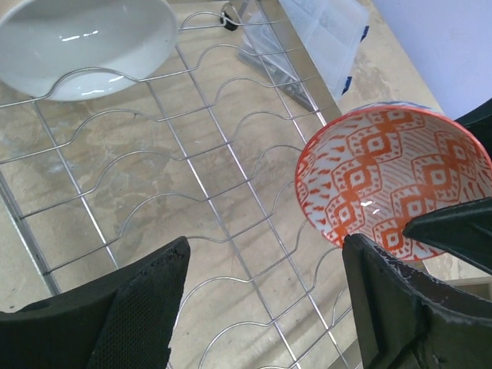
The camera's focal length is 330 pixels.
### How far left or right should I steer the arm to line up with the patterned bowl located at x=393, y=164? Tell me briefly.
Estimate: 72 mm right.

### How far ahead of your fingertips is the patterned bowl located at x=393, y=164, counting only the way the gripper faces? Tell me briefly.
Roughly 64 mm.

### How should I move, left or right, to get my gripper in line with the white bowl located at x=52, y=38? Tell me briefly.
Left, as far as I can tell.

